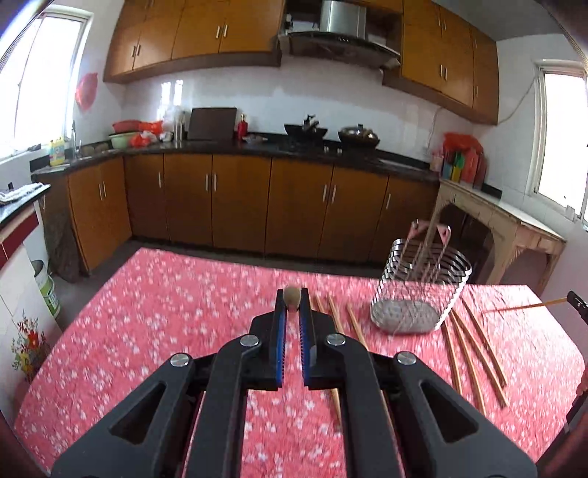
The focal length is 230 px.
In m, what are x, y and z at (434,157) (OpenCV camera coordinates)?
(1.309, -0.755, 1.711)

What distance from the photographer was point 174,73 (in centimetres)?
147.3

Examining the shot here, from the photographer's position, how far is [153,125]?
155.9 cm

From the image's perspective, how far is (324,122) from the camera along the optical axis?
5.617ft

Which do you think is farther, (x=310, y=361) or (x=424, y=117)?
(x=424, y=117)

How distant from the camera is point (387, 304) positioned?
371 millimetres

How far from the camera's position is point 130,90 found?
1.490 metres

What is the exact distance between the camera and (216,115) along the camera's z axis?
163.1cm

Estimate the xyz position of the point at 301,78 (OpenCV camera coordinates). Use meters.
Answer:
(0.071, -1.336, 1.543)

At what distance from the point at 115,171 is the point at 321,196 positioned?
1.500m

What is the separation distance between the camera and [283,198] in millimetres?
1432

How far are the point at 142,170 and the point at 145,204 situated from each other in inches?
10.49

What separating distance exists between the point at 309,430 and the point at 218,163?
55.88 inches

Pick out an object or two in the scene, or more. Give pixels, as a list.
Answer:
- yellow bottle [57,151]

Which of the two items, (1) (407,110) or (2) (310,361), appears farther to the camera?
(1) (407,110)

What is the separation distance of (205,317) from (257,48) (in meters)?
1.650

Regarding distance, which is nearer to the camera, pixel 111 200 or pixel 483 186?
pixel 111 200

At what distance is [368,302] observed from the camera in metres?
0.392
